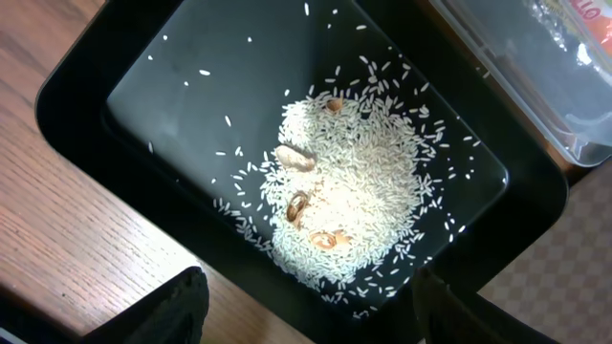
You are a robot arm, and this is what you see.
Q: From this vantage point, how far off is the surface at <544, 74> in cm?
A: About 19.9 centimetres.
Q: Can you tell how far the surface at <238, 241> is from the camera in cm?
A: About 22.2 centimetres.
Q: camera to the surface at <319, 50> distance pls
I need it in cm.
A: About 19.6 centimetres.
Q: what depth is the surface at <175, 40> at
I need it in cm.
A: About 19.0 centimetres.
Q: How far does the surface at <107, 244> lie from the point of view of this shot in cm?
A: About 22.3 centimetres.
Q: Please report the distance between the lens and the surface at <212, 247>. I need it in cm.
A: About 19.9 centimetres.
